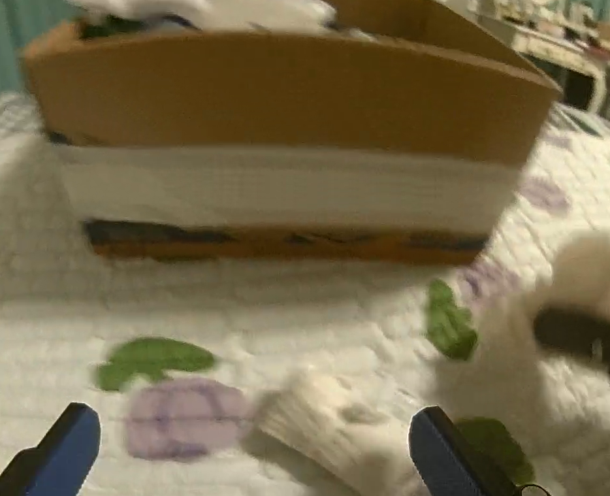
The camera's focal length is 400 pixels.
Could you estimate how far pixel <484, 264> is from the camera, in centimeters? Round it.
Approximately 21 cm
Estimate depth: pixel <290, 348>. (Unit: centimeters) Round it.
Approximately 17 cm
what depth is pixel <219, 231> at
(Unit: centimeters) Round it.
Approximately 17 cm
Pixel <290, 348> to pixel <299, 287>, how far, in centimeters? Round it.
Approximately 3 cm
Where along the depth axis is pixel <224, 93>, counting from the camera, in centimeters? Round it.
Approximately 13 cm
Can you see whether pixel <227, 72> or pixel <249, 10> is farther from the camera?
Pixel <249, 10>
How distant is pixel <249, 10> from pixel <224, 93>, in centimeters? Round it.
Approximately 7 cm
